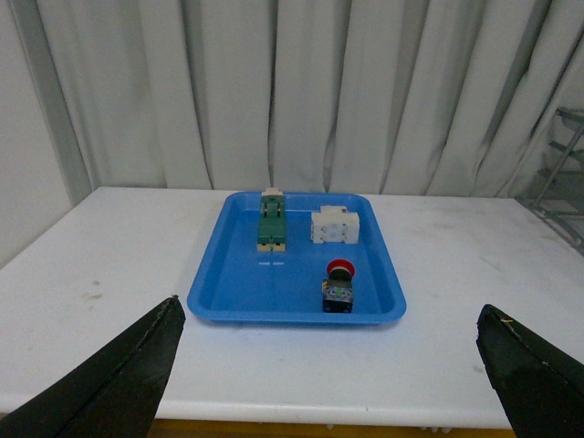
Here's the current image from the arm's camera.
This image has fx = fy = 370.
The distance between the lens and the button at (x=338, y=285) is 45.4 centimeters.
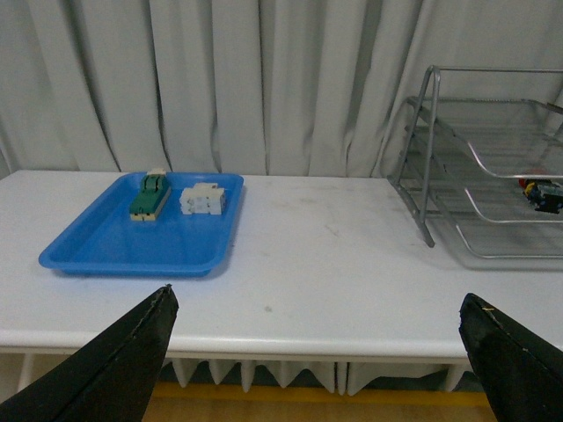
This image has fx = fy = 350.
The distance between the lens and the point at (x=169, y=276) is 49.5 centimeters.
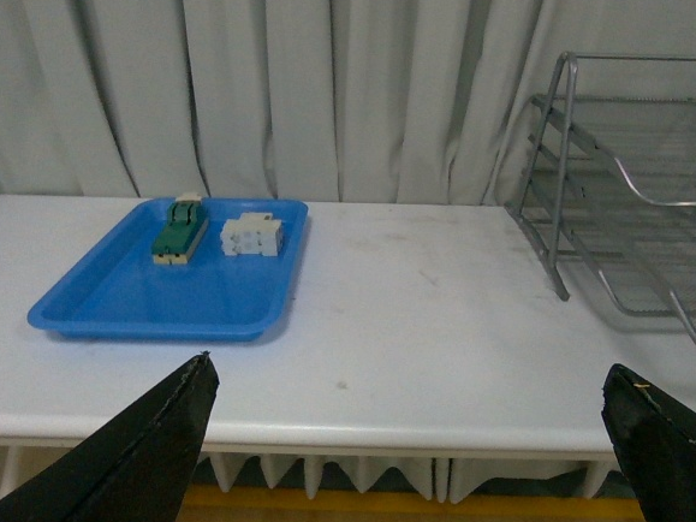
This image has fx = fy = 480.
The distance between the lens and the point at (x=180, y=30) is 64.4 centimeters.
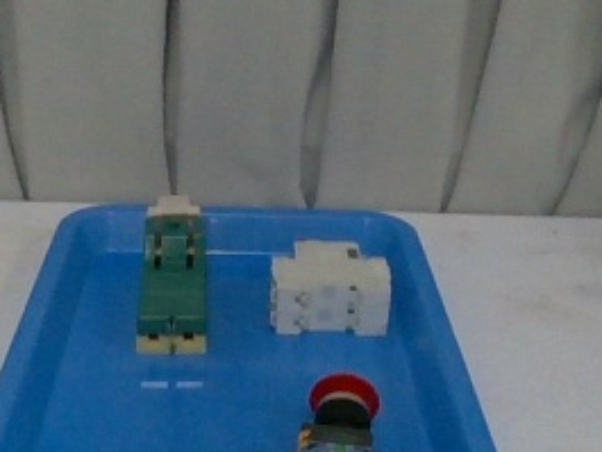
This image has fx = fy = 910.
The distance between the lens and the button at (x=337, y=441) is 44.9 centimeters.
